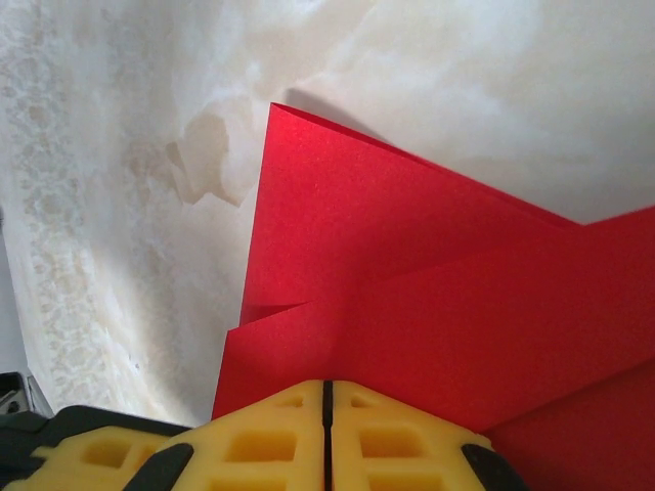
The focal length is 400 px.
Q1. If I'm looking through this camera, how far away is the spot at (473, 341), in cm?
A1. 6.5

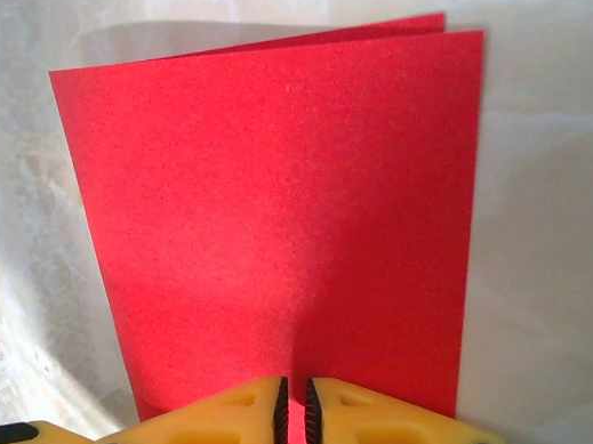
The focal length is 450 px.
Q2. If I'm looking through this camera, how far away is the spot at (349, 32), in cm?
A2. 6.7

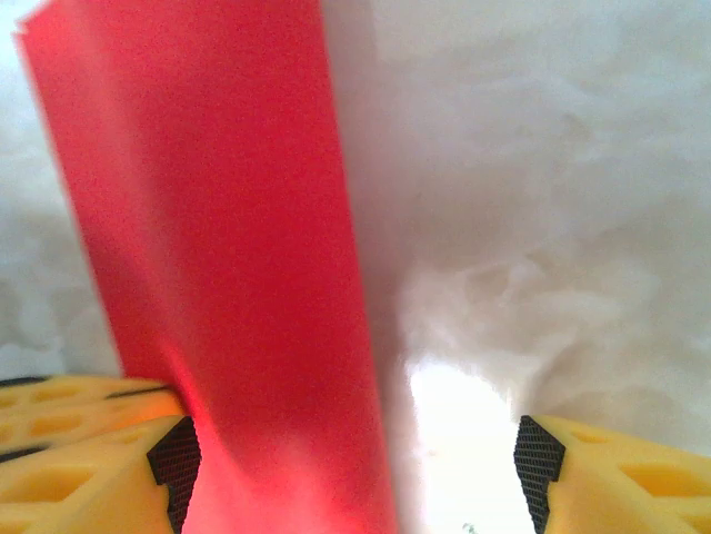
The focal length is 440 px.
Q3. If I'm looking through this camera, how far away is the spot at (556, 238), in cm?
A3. 8.5

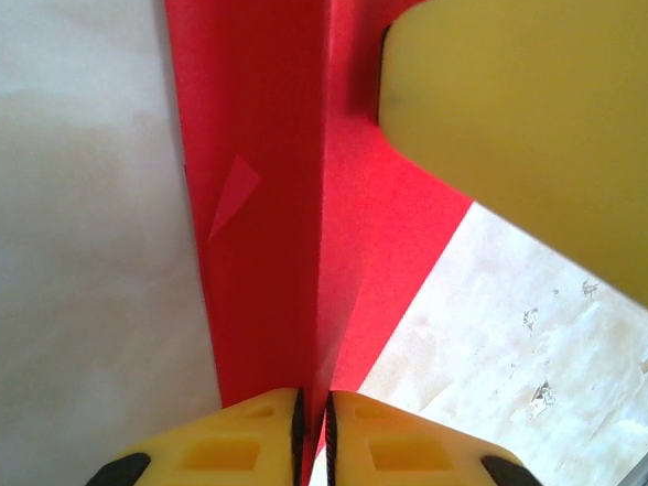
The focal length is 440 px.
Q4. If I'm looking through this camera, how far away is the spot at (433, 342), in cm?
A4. 12.3

